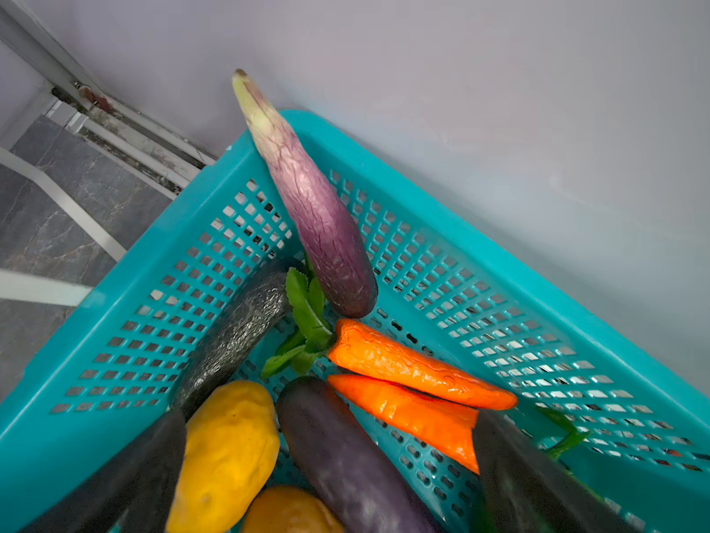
Looking at the teal basket @ (36, 443) and the yellow fruit @ (226, 452), the one lying farther from the gripper's fingertips is the teal basket.
Moving the teal basket @ (36, 443) over to the paler eggplant @ (313, 212) requires a horizontal shift in the frame to the right.
The side of the image the yellow fruit @ (226, 452) must move toward to reach the dark eggplant @ (341, 461) is the right.
